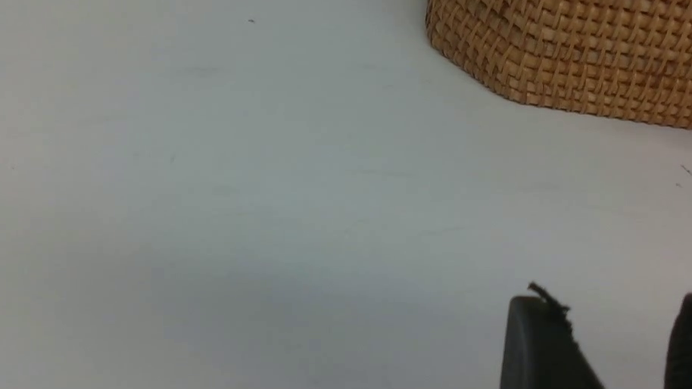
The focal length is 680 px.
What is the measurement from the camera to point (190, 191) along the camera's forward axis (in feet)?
0.84

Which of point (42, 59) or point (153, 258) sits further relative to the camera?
point (42, 59)

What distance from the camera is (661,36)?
29.2 cm

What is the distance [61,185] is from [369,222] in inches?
4.47

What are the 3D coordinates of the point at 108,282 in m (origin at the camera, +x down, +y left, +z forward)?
(0.029, 0.077, 0.225)

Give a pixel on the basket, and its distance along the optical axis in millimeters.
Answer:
(618, 5), 281 millimeters

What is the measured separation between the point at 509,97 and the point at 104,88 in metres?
0.18

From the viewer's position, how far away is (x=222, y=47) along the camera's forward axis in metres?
0.32

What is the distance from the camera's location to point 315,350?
8.70 inches

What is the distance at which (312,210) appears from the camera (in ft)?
0.85

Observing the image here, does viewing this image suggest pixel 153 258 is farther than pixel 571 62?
No

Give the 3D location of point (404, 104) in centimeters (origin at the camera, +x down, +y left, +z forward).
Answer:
(-4.1, -2.7, 31.2)

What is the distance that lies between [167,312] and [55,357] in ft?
0.11

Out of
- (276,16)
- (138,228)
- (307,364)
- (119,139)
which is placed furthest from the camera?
(276,16)

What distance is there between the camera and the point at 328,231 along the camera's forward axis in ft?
0.83

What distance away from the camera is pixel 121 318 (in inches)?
8.55

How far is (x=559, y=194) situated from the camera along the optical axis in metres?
0.29

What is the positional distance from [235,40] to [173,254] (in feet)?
0.42
